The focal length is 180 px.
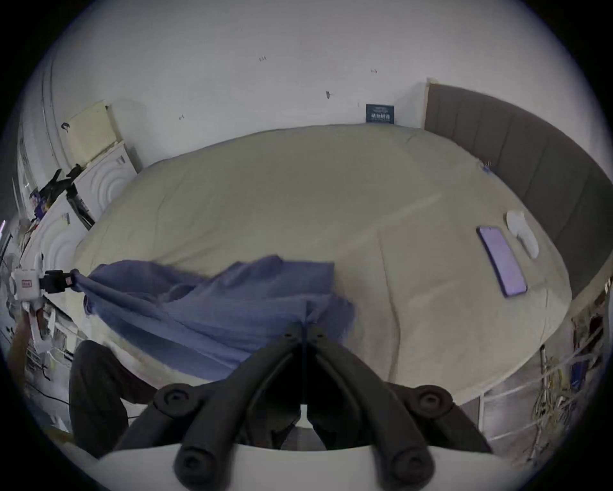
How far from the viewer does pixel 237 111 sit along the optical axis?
87.8 centimetres

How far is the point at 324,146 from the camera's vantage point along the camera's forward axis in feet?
1.954

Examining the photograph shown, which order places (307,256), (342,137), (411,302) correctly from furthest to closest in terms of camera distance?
(342,137)
(307,256)
(411,302)

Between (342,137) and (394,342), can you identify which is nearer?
(394,342)

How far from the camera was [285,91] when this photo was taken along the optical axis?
31.48 inches

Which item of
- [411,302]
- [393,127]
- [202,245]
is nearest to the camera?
[411,302]

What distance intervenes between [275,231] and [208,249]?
13.2cm

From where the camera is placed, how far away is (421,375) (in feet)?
0.493

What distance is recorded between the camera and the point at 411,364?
16.3cm

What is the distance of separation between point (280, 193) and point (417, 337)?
14.91 inches

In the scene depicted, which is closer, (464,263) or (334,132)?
(464,263)

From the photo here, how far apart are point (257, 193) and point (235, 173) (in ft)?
0.617

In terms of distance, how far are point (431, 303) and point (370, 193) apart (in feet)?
0.838

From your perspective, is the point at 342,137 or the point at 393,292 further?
the point at 342,137

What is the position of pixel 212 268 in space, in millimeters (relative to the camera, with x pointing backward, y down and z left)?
(-282, 39, 159)

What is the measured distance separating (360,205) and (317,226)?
0.104 meters

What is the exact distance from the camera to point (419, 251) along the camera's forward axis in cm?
26.1

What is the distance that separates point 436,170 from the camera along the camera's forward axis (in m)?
0.415

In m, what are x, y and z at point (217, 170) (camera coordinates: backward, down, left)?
(-0.579, -0.274, 0.327)

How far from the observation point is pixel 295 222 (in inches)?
13.12

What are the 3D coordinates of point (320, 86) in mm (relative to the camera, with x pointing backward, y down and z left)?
(-777, -898, -77)

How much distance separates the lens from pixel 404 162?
0.457 meters

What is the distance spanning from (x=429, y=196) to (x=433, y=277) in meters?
0.219
